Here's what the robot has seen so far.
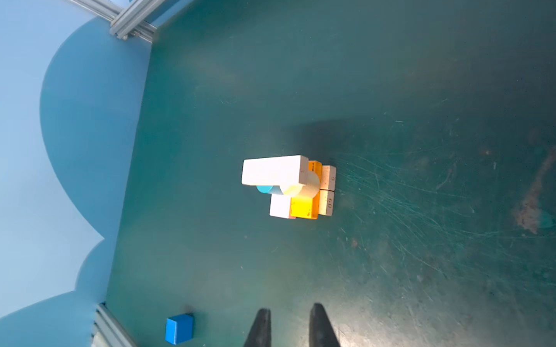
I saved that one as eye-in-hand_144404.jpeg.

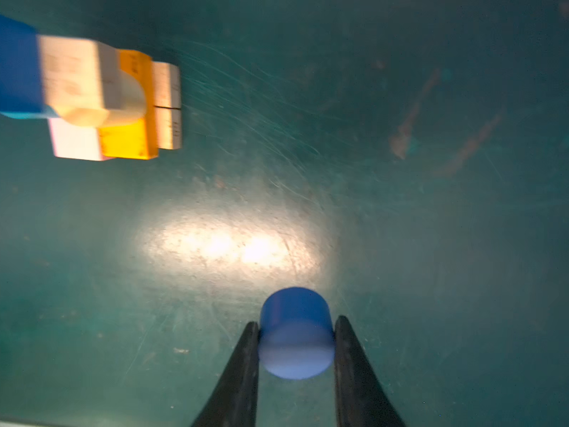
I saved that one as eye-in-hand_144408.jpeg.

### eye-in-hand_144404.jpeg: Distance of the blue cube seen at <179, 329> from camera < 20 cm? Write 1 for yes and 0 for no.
0

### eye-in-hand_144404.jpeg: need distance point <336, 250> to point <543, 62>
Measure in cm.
22.0

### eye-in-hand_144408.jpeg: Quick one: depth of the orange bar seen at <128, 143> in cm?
14.6

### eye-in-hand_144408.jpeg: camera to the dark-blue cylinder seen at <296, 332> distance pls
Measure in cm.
8.7

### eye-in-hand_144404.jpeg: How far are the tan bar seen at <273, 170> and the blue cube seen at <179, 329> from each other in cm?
30.8

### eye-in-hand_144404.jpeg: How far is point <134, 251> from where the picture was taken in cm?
61.3

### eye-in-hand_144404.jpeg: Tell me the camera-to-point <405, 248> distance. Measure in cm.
23.1

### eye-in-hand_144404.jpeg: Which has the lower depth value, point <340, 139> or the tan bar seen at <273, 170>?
tan bar seen at <273, 170>

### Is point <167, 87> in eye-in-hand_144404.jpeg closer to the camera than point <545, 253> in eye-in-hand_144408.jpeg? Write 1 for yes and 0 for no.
0

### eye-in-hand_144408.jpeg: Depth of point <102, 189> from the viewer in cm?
18.8

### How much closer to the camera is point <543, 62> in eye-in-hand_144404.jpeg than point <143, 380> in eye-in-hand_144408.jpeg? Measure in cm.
7.0

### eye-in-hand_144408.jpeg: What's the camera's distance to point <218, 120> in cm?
16.6

